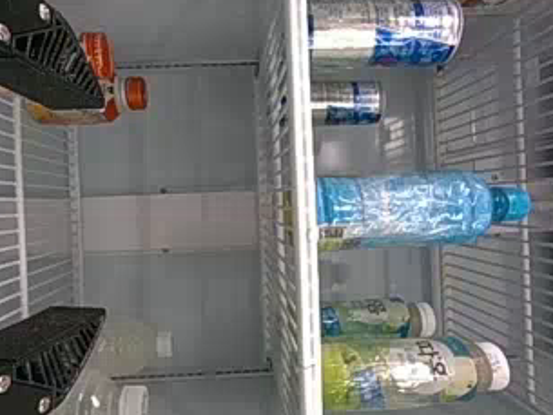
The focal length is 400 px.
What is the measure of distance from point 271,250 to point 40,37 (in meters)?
0.445

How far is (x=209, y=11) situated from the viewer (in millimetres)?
429

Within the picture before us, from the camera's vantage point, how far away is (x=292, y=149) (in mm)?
272

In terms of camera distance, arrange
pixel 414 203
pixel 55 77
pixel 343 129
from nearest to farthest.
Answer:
pixel 55 77 < pixel 414 203 < pixel 343 129

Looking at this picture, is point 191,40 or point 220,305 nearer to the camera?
point 191,40

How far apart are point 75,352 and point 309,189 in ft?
0.572

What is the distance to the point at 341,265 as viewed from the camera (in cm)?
64.3

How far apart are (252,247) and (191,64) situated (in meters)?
0.291

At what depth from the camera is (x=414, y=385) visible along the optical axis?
13.34 inches

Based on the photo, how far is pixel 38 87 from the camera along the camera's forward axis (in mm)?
141

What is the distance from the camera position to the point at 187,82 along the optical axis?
0.593 meters

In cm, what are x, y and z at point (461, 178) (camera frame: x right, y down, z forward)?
(15.4, -2.4, 34.4)

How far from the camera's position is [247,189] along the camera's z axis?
0.611 meters

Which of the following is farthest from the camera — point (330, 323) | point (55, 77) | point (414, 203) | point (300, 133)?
point (330, 323)

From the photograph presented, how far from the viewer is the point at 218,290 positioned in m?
0.611

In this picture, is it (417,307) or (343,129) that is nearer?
(417,307)

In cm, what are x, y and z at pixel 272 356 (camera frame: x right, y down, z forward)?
(-0.6, 20.9, 55.6)

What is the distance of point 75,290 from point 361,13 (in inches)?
20.53

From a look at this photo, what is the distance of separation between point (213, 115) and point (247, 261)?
0.768 ft

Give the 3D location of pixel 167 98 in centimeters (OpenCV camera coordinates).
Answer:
(-16.8, -16.8, 59.3)

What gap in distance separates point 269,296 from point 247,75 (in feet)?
1.098

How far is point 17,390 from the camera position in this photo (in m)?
0.112

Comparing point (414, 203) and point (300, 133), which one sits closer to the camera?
point (300, 133)
